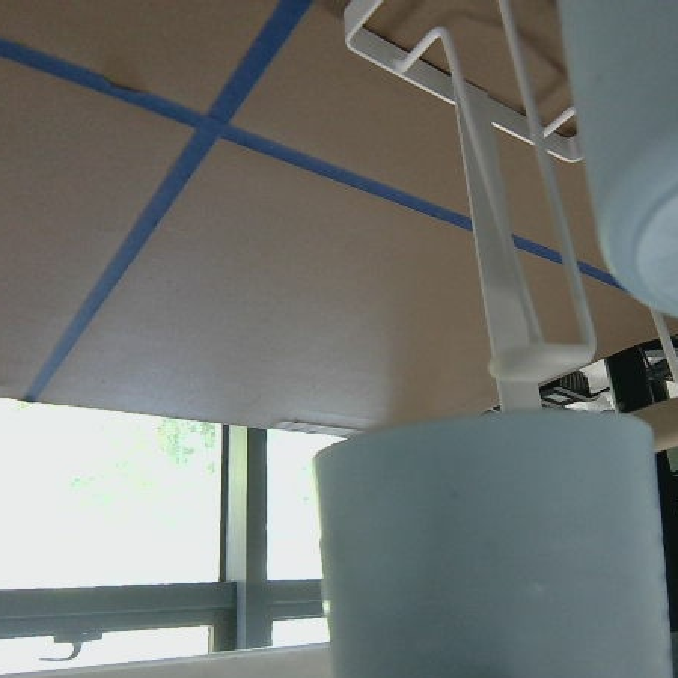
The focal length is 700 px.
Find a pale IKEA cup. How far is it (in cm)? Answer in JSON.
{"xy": [493, 541], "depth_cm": 11.0}
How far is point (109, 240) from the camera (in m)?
0.38
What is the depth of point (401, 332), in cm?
53.3
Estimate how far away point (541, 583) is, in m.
0.11
